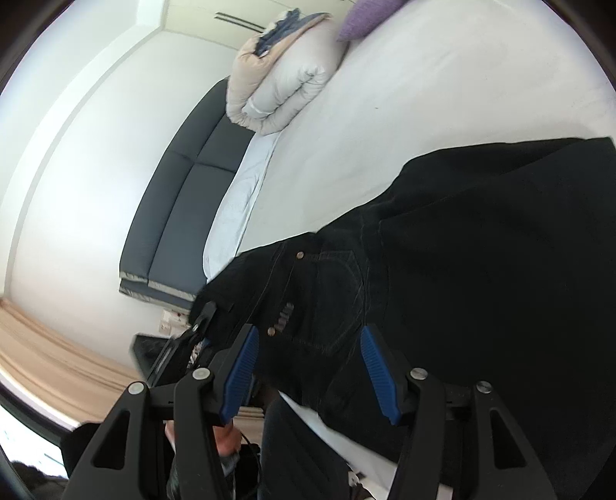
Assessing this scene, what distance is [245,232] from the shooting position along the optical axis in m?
1.038

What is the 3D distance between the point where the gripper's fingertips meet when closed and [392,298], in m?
0.105

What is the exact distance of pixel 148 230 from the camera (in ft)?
4.309

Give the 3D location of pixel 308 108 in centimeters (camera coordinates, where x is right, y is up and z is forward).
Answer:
(0.1, 66.3, 85.5)

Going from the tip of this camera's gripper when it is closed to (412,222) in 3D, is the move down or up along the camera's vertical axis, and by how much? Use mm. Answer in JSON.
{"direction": "up", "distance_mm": 73}

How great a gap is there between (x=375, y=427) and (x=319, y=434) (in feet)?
0.358

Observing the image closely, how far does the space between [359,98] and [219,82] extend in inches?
77.19

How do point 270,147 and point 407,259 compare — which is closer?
point 407,259

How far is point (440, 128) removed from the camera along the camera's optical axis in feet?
0.805

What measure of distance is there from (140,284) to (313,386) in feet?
5.021

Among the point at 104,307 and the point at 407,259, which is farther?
the point at 104,307

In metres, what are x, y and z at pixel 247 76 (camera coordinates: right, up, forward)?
(-0.259, 0.809, 0.762)

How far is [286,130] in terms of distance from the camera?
1.051m

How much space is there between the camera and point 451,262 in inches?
5.98

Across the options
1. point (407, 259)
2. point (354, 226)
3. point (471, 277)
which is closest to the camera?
point (471, 277)

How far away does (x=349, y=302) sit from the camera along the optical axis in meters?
0.256

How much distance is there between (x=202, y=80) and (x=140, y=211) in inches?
57.97

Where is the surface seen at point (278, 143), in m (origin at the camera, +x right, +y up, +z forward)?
(-0.148, 0.618, 1.096)

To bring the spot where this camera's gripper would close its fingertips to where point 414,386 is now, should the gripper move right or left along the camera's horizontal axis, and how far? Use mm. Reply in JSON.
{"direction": "right", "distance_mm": 36}

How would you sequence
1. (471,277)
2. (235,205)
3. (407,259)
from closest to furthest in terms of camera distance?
1. (471,277)
2. (407,259)
3. (235,205)

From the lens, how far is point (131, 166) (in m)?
1.348

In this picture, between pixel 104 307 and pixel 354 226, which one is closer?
pixel 354 226

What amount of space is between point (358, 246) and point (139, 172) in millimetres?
1870

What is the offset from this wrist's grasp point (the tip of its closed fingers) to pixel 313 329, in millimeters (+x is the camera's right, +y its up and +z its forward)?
(5, -41, 158)

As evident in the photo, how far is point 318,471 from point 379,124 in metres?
0.555

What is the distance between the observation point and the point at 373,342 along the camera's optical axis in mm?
101

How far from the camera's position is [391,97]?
1.204ft
